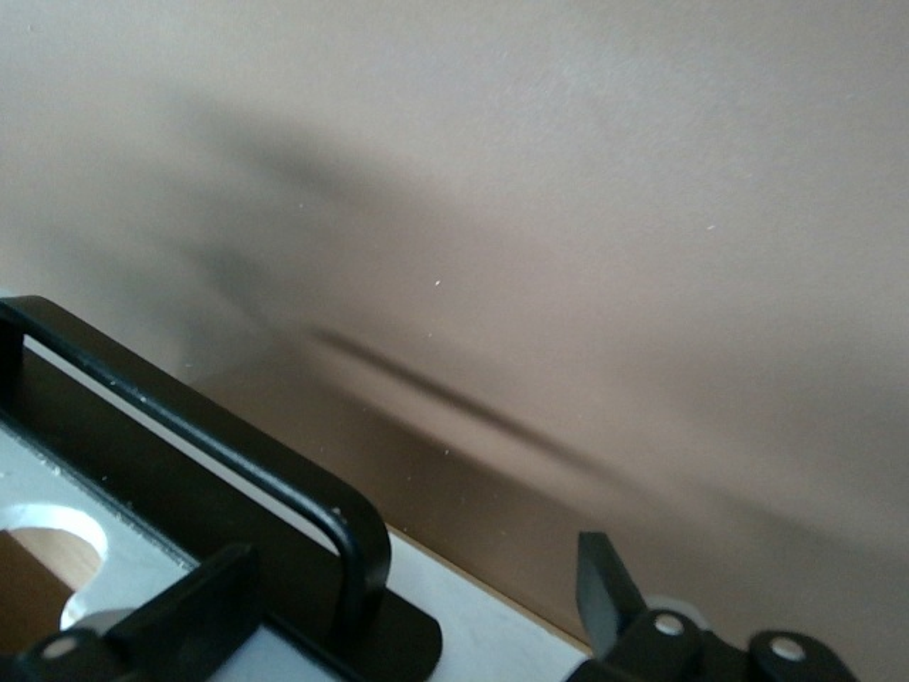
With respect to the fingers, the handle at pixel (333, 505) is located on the left.
